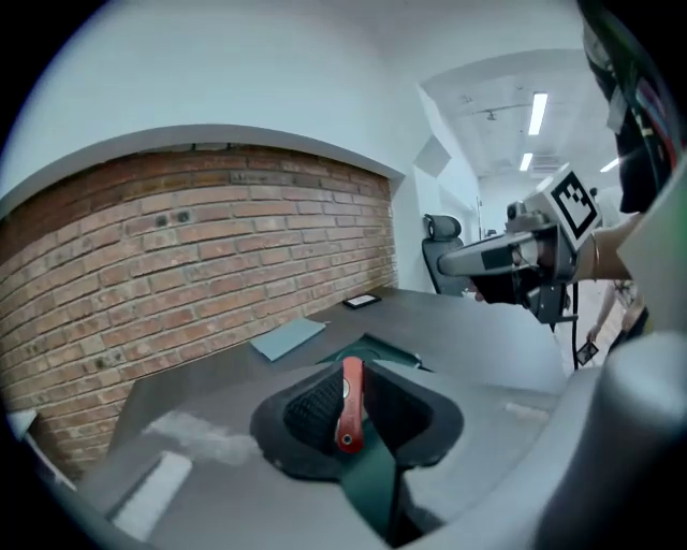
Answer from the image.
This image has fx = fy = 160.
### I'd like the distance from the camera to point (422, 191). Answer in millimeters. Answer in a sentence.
Point (422, 191) appears at a camera distance of 881 mm.

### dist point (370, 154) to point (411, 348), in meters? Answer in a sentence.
The distance from point (370, 154) to point (411, 348) is 0.806 m.

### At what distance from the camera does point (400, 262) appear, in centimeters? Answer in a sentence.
Along the camera's viewing axis, point (400, 262) is 104.3 cm out.

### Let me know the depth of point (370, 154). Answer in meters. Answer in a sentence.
The distance between the lens and point (370, 154) is 0.642 m.

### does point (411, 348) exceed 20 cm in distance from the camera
Yes

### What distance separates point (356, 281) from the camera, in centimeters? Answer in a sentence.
Point (356, 281) is at a depth of 82.6 cm.

